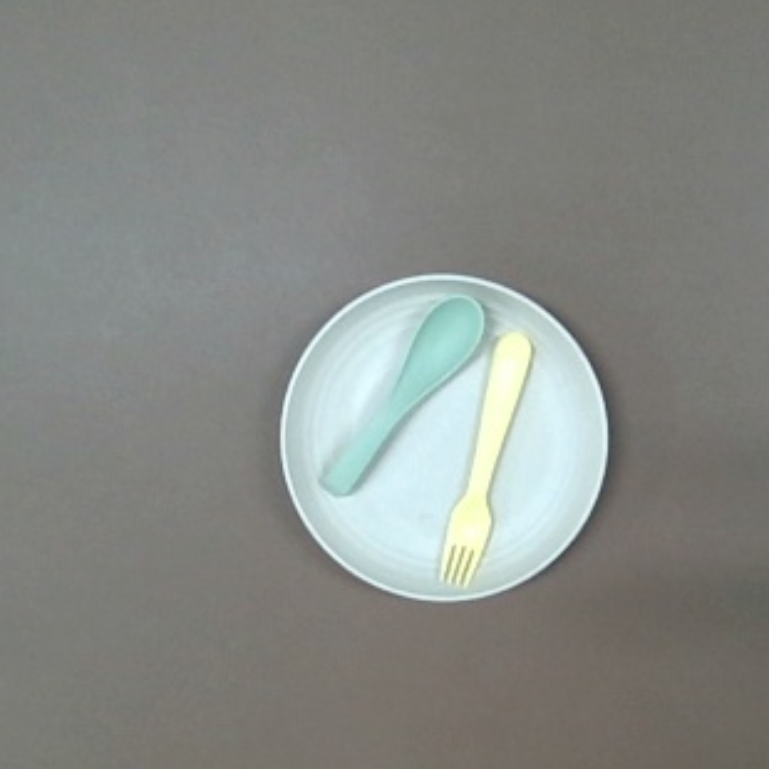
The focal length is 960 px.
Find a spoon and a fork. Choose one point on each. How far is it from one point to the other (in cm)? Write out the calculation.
Spoon: pixel (447, 336), depth ≈ 58.0 cm
Fork: pixel (470, 522), depth ≈ 60.3 cm
Difference in the image plane ≈ 11.3 cm
Depth difference = 60.3 - 58.0 = 2.3 cm
Total distance = sqrt(difference in the image plane^2 + depth difference^2) = sqrt(11.3^2 + 2.3^2) = 11.5 cm
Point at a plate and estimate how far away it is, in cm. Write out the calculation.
Position in the image: (383, 529)
Edge pixels: (281, 439), (606, 439)
Size in the image = 606 - 281 = 325 px
True size ≈ 19.9 cm
Depth = focal length * true size / size in the image = 960 * 19.9 / 325 = 58.8 cm
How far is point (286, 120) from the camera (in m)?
0.578
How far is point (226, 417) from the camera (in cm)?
60.7
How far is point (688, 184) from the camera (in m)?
0.577
